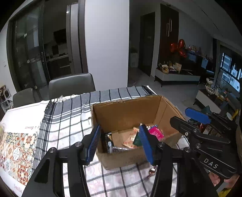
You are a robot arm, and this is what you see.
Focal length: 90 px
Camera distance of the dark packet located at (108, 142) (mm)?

Roughly 305 millimetres.

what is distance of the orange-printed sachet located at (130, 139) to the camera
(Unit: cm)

31.8 centimetres or so.

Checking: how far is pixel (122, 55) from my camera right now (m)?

1.206 metres.

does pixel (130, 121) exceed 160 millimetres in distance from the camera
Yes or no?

Yes.

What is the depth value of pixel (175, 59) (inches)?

It's 81.3 inches away.

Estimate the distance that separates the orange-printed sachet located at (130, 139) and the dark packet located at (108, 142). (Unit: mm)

Roughly 80 millimetres in a straight line.

